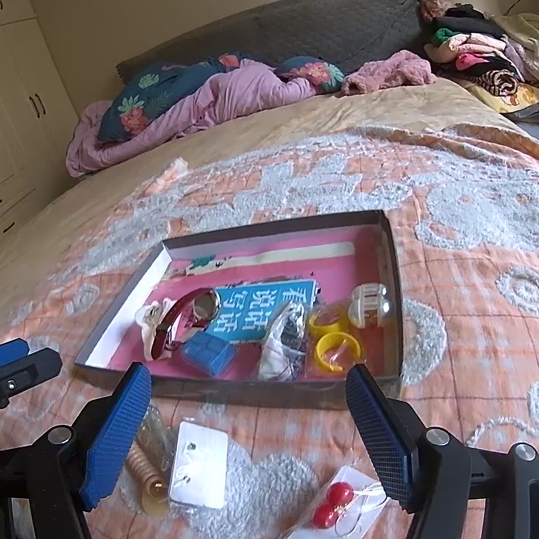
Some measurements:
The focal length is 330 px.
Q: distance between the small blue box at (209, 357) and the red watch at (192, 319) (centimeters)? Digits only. 9.3
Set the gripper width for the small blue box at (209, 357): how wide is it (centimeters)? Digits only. 3.2
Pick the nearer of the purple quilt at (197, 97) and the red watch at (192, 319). red watch
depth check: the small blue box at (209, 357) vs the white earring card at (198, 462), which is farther small blue box
